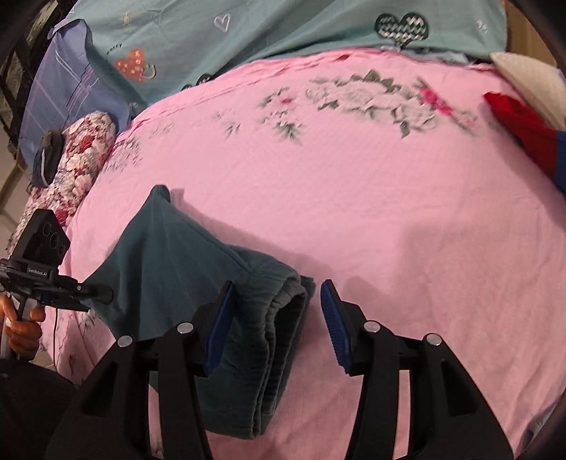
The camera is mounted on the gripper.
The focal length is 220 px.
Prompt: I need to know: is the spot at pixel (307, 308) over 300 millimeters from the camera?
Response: no

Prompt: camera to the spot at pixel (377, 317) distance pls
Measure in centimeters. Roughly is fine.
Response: 13 centimeters

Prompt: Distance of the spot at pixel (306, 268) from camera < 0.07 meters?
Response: no

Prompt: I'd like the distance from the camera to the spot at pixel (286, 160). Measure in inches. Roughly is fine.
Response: 9 inches

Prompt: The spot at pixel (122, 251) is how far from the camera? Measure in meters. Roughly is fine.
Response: 0.21 meters

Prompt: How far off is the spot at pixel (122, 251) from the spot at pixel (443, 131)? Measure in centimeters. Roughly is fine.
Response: 43 centimeters

